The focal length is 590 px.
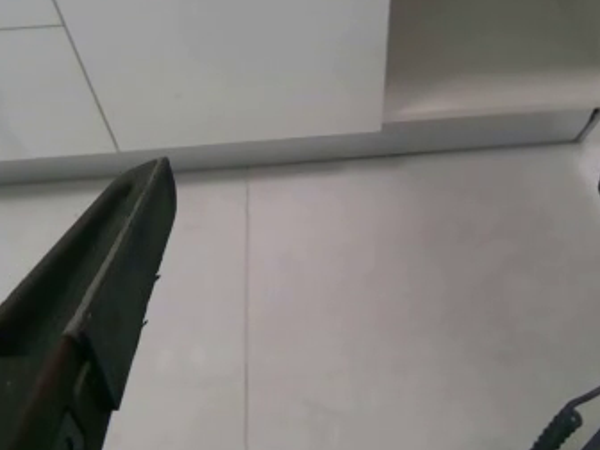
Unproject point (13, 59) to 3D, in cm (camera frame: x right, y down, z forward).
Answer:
(-34.0, -19.7, 70.6)

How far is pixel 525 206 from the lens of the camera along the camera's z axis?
85.6cm

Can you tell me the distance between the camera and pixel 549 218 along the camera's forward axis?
0.840 meters

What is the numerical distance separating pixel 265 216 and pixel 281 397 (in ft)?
0.898

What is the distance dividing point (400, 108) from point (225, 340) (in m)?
0.392

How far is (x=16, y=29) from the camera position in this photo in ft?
2.209

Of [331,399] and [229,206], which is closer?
[331,399]

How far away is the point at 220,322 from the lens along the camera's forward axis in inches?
30.72

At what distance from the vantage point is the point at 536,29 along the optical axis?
89.4cm

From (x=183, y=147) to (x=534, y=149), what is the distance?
1.826 ft

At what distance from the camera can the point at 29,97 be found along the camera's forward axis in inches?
29.57

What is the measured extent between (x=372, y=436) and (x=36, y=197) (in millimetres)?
620

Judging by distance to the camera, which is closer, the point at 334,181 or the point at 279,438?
the point at 279,438

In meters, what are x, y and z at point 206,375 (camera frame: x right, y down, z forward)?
(-0.116, 0.187, 0.738)

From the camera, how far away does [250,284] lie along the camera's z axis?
809mm

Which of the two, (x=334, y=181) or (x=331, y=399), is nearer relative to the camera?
(x=331, y=399)

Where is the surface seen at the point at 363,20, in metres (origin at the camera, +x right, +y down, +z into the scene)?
(0.075, -0.243, 0.677)

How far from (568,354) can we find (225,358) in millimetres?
437

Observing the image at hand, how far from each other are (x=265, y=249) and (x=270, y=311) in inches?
3.91

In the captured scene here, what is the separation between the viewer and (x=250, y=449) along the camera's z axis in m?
0.683

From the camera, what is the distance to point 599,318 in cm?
74.4
